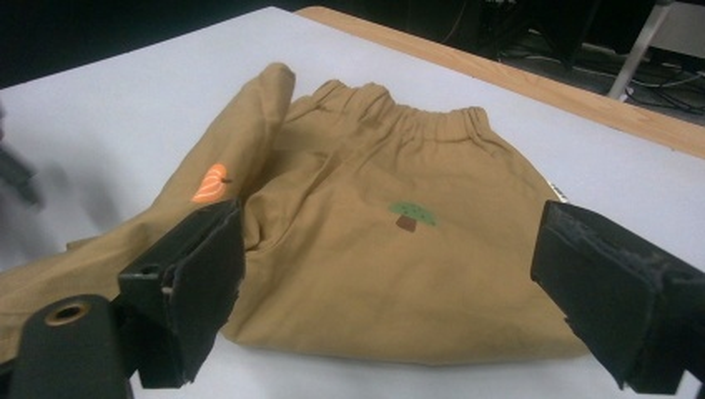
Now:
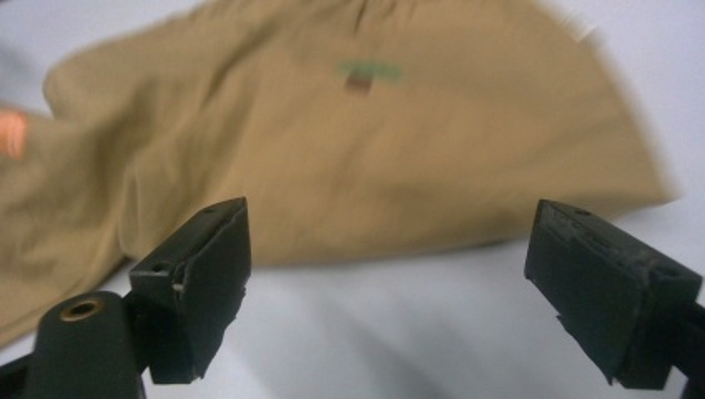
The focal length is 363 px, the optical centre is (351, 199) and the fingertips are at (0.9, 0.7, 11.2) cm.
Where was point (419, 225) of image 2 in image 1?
[441, 342]
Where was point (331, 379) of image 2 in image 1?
out of view
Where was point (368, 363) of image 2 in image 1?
out of view
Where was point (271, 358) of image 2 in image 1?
out of view
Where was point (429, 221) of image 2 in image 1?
[450, 340]
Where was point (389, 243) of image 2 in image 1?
[417, 355]
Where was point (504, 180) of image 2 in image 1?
[506, 314]
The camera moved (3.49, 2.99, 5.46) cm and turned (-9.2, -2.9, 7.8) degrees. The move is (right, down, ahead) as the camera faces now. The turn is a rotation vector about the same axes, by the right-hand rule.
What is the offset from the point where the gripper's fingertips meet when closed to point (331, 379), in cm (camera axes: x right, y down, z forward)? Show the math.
Same point in image 1: out of view, so can't triangulate
Estimated depth ~ 12.3 cm
Right of the camera = (x - centre x) * depth / focal length = (331 - 351) * 12.3 / 363 = -0.7 cm
Down from the camera = (y - centre y) * depth / focal length = (379 - 199) * 12.3 / 363 = 6.1 cm
Offset = (right, down, depth) - fingertips = (-0.7, 6.1, 12.3) - (0.9, 0.7, 11.2) = (-1.6, 5.4, 1.1) cm
Between the fingers? no
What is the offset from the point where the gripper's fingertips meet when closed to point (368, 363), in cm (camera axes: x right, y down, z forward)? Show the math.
Same point in image 1: out of view, so can't triangulate
Estimated depth ~ 12.4 cm
Right of the camera = (x - centre x) * depth / focal length = (368 - 351) * 12.4 / 363 = 0.6 cm
Down from the camera = (y - centre y) * depth / focal length = (363 - 199) * 12.4 / 363 = 5.6 cm
Offset = (right, down, depth) - fingertips = (0.6, 5.6, 12.4) - (0.9, 0.7, 11.2) = (-0.3, 4.9, 1.2) cm
Between the fingers? no
